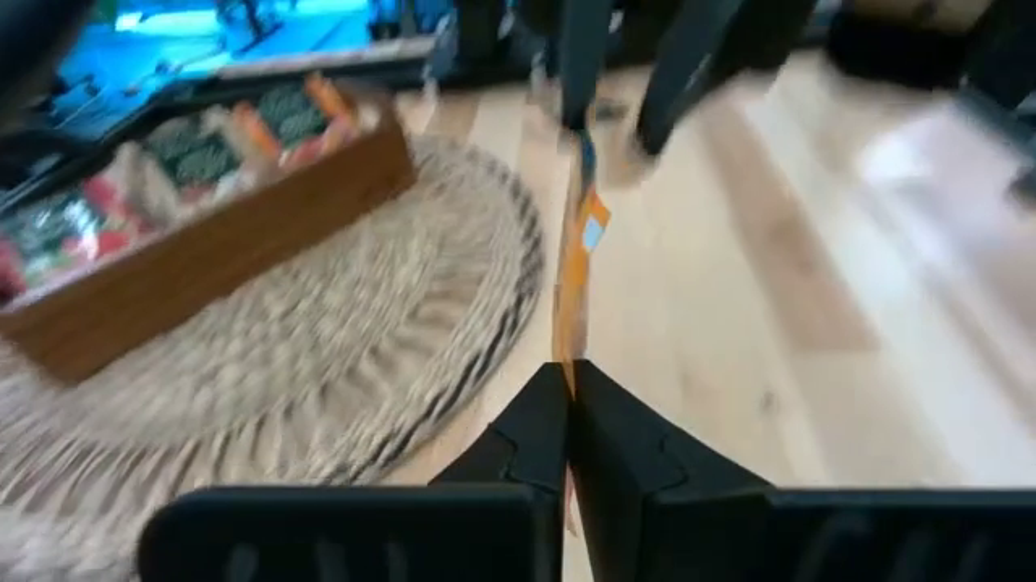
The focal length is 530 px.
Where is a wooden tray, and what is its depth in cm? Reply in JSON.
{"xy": [76, 322], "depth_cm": 25.8}
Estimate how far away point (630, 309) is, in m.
0.267
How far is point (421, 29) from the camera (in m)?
1.702
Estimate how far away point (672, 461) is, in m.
0.064
